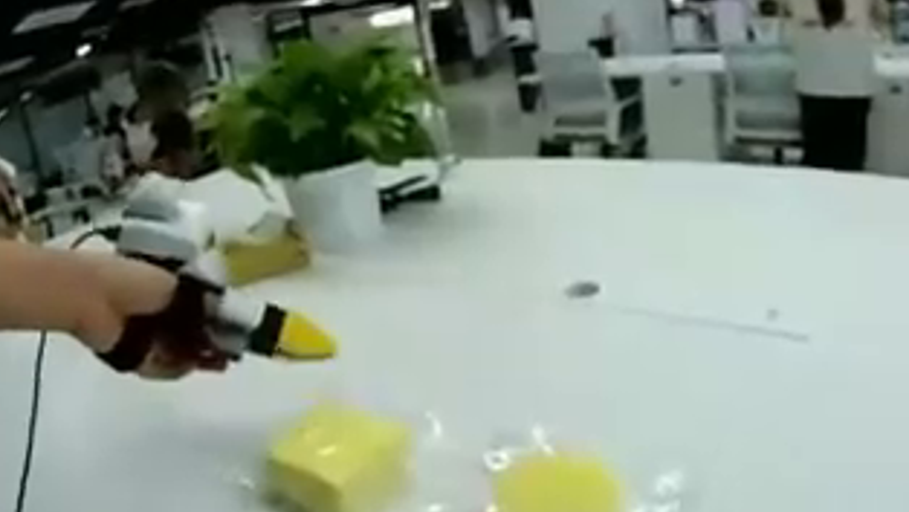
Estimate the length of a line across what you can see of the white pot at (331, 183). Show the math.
Real span: about 13.0 cm
Opposite edges: (299, 219), (381, 200)
Apparent span = sqrt((381 - 299)^2 + (219 - 200)^2) = 84 px
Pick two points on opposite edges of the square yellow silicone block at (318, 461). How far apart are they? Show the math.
Real span: about 9.5 cm
Opposite edges: (271, 446), (400, 489)
Apparent span = sqrt((400 - 271)^2 + (489 - 446)^2) = 136 px
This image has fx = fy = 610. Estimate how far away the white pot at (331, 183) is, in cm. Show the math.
Distance = focal length * real span / apparent span = 610 * 13.0 / 84 = 94.4 cm
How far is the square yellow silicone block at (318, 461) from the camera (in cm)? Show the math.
Distance = focal length * real span / apparent span = 610 * 9.5 / 136 = 42.6 cm
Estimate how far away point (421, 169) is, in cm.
124.1
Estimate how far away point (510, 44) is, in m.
5.386
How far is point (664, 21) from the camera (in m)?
5.149
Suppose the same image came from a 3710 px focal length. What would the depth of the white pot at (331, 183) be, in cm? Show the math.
Distance = focal length * real span / apparent span = 3710 * 13.0 / 84 = 574.2 cm
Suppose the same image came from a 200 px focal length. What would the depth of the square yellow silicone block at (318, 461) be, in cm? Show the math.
Distance = focal length * real span / apparent span = 200 * 9.5 / 136 = 14.0 cm
